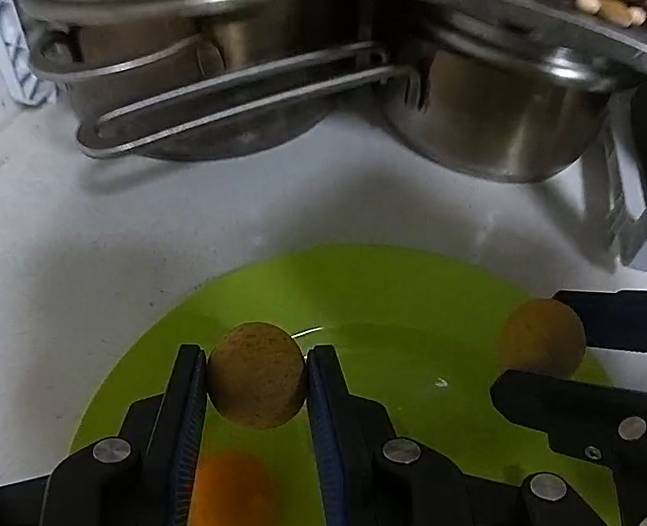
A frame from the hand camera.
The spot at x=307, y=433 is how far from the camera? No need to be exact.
Somewhere near 18 centimetres.

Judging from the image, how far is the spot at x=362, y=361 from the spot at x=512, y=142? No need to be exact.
That's roughly 14 centimetres.

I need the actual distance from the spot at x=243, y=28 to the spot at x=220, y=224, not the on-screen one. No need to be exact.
Roughly 10 centimetres.

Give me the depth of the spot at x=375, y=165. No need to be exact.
I'd say 27 centimetres.

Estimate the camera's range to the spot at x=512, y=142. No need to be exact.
Somewhere near 24 centimetres.

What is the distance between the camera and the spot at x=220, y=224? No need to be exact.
It's 24 centimetres away.

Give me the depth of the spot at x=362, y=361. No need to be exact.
Its depth is about 20 centimetres.

